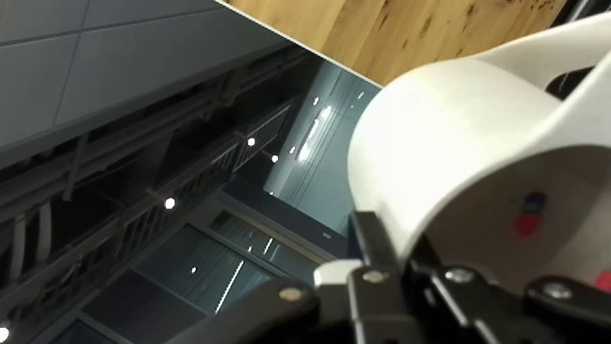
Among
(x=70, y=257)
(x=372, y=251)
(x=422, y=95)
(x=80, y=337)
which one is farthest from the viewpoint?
(x=80, y=337)

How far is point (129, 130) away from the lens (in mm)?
4087

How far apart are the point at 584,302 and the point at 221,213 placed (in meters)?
6.30

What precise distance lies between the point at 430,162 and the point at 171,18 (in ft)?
12.08

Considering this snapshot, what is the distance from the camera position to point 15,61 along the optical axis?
2538mm

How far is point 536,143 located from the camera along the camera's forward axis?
0.14 metres

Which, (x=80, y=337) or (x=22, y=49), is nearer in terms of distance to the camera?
(x=22, y=49)

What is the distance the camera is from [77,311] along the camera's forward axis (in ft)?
15.50

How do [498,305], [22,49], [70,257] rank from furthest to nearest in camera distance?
1. [70,257]
2. [22,49]
3. [498,305]

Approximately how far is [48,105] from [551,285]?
10.242 ft

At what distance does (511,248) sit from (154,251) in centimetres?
576.8

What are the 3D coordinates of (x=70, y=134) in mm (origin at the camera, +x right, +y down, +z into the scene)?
(-1309, -208, 3262)

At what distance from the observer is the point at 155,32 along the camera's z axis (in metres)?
3.52

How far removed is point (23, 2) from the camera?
7.821ft

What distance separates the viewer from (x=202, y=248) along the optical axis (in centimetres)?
599.0

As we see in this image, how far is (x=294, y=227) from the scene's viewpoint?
20.979ft

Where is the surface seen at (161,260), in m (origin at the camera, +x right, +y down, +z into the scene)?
(-1.392, 0.854, 5.696)

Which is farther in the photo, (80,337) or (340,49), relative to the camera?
(80,337)

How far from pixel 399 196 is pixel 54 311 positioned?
483.8cm

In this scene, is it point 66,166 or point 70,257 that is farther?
point 70,257

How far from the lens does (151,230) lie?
535.8 centimetres

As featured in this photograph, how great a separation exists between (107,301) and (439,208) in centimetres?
521.7

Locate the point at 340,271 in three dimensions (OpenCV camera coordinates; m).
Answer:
(0.008, 0.023, 0.141)
